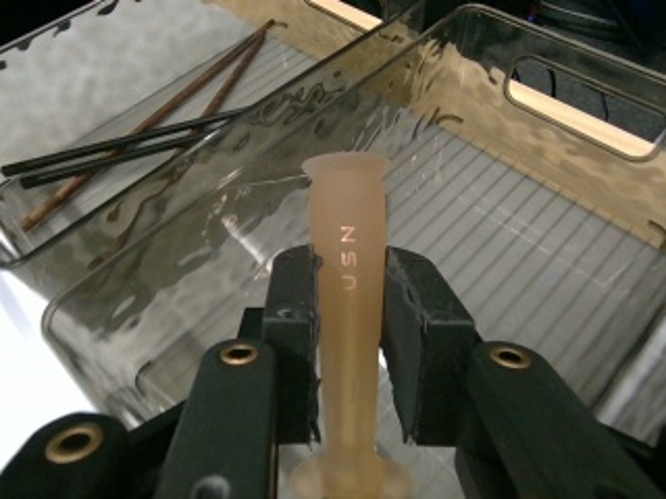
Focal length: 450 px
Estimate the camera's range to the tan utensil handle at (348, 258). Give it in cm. 9.2 centimeters
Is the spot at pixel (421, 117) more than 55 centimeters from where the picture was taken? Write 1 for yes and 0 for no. 0
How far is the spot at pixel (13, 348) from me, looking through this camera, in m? 0.229 meters
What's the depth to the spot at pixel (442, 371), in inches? 2.9 inches
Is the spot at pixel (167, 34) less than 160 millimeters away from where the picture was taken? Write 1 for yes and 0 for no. 0
